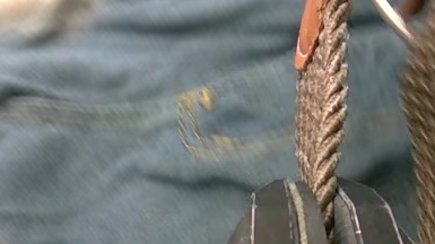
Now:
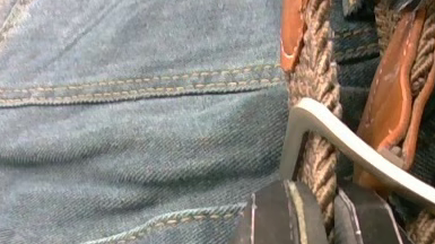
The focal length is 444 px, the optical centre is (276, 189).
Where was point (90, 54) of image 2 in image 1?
out of view
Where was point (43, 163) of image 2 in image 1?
[199, 23]
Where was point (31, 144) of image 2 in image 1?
[188, 9]
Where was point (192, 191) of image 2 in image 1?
hidden
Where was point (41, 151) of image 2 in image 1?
[198, 14]
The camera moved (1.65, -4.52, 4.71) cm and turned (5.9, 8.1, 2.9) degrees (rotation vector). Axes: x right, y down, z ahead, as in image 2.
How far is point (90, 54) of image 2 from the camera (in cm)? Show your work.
In image 1: out of view, so can't triangulate
Depth by eye ≈ 19.5 cm
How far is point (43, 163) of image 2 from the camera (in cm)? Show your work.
In image 1: (199, 23)
Lens distortion: small
Without the rotation = (199, 23) rotated by (-5.9, -8.1, -2.9) degrees = (129, 74)
Shift in y = 74 − 163 = -89 px
Pixels from centre = 74 − 189 = -115 px
Depth = (focal length × move down − pixels from centre × move ahead) ÷ shift = (444 × (-4.52) − (-115) × 4.71) ÷ (-89) = (-2006.88 − (-541.65)) ÷ (-89) = -1465.23 ÷ (-89) = 16.5 cm
